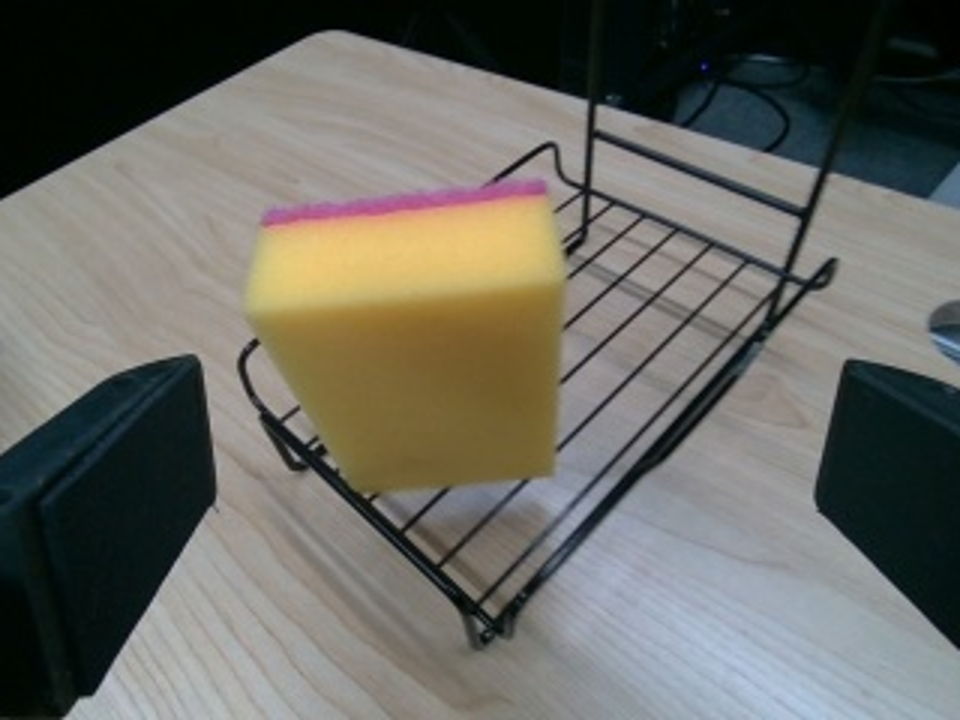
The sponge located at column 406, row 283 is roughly 6.5 centimeters across.
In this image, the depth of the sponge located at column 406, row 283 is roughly 13.7 centimeters.
